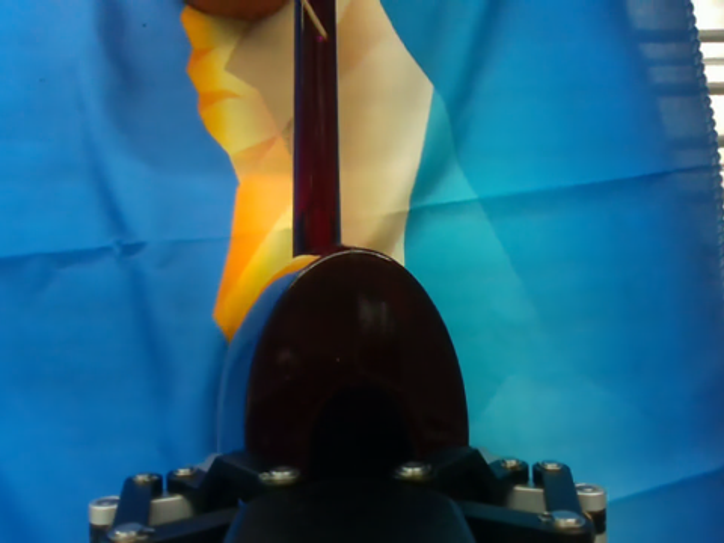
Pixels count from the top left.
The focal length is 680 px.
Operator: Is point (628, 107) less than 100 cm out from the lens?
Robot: Yes.
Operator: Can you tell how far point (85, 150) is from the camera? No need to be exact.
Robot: 40 cm.
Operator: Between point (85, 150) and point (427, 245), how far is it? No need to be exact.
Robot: 22 cm.
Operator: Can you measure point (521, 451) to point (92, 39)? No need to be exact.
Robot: 37 cm.
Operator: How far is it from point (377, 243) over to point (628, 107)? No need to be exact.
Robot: 21 cm.
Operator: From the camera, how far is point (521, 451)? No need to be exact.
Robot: 46 cm.
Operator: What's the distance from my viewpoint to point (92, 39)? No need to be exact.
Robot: 40 cm.
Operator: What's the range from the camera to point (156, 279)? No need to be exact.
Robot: 40 cm.
